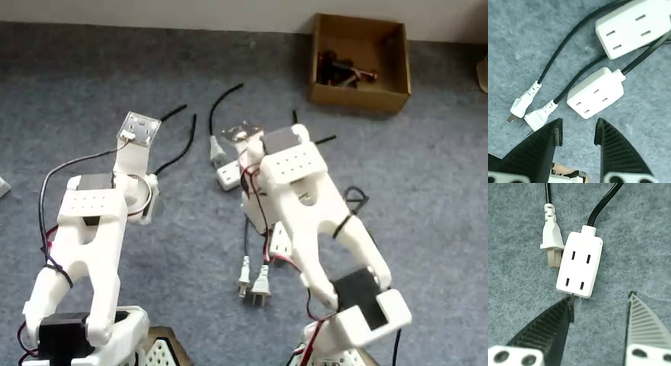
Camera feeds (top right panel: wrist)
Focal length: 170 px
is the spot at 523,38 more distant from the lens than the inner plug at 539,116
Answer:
no
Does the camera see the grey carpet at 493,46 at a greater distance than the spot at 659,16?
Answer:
yes
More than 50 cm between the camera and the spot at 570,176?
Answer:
no
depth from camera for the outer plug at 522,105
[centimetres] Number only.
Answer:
16.6
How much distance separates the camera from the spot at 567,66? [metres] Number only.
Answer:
0.161
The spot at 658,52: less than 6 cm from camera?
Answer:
no
